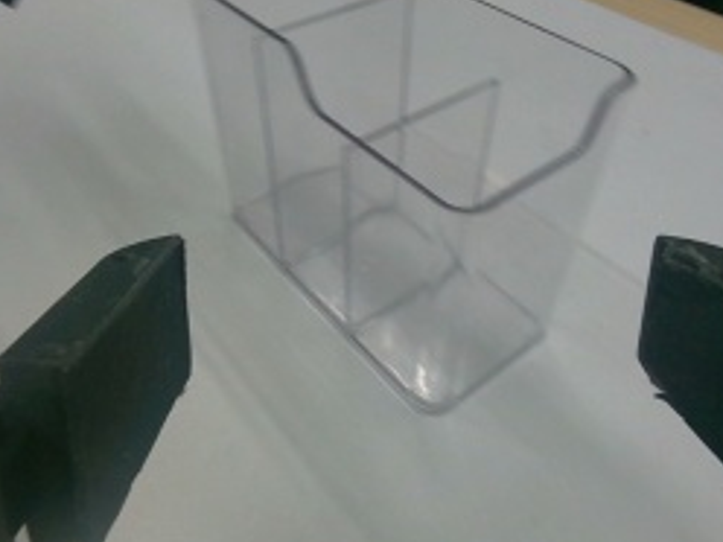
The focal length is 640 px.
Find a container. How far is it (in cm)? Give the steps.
Position in the image: (412, 112)
Opposite edges: (213, 98), (567, 257)
Span in pixels = √((567 − 213)² + (257 − 98)²) = 388 px
True span ≈ 13.2 cm
Distance from the camera = focal length × true span ÷ span in pixels = 640 × 13.2 ÷ 388 = 21.8 cm
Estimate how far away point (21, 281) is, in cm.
24.9
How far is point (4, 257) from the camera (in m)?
0.258
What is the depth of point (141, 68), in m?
0.378
